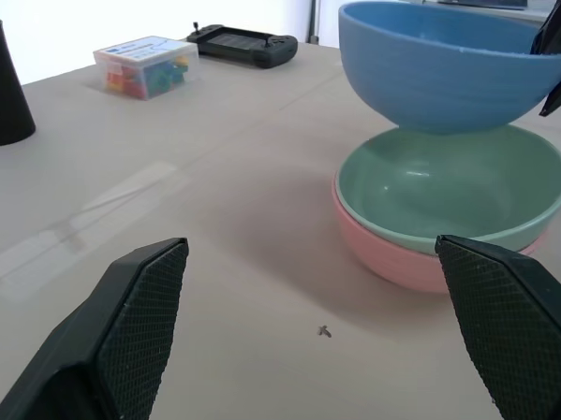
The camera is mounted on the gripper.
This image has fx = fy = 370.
The image puts the pink bowl @ (401, 262) at a depth of 21.6 cm.
The point at (143, 311) lies at roughly 7.1 cm from the camera.
The distance from the point at (143, 311) to the pink bowl @ (401, 262) is 17.5 cm.
From the camera's viewpoint, the farther of the point at (204, 210) and the point at (400, 349) is the point at (204, 210).
In camera coordinates, the point at (146, 415) has a depth of 7.1 cm.
